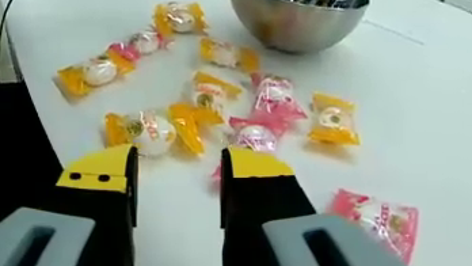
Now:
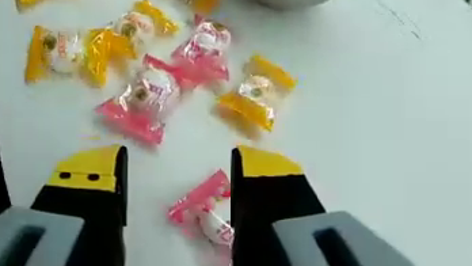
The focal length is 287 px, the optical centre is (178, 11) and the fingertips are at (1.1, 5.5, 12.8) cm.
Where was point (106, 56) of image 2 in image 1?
[195, 127]
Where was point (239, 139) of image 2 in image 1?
[336, 161]
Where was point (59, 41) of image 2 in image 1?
[144, 123]
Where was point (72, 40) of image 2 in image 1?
[157, 119]
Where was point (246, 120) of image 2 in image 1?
[334, 144]
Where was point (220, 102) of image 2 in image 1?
[310, 137]
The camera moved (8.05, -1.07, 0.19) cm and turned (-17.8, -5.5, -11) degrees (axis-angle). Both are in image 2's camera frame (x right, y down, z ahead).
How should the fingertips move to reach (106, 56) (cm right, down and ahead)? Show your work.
Match in image 1: (195, 127)
Lens distortion: small
Corrected for the turn = (195, 127) rotated by (17.8, 5.5, 11) degrees = (208, 37)
Shift in x = 208 − 106 = 102 px
Pixels from centre = 208 − 178 = 30 px
Depth = (focal length × move right − pixels from centre × move ahead) ÷ shift = (287 × 8.05 − 30 × 0.19) ÷ 102 = (2310.35 − 5.7) ÷ 102 = 2304.65 ÷ 102 = 22.6 cm
Right of the camera ≈ -5.8 cm
Down from the camera ≈ 3.7 cm
From the fingertips = (right, down, depth) − fingertips = (-5.8, 3.7, 22.6) − (1.1, 5.5, 12.8) = (-6.9, -1.8, 9.8) cm
Would closing now pinch that exact spot? no
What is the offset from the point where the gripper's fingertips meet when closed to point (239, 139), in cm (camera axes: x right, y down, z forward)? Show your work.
Match in image 1: (336, 161)
Lens distortion: too large to triangulate
Depth ≈ 19.9 cm
Right of the camera ≈ 4.7 cm
Down from the camera ≈ 9.7 cm
From the fingertips = (right, down, depth) − fingertips = (4.7, 9.7, 19.9) − (1.1, 5.5, 12.8) = (3.6, 4.2, 7.1) cm
Would closing now pinch that exact spot? no
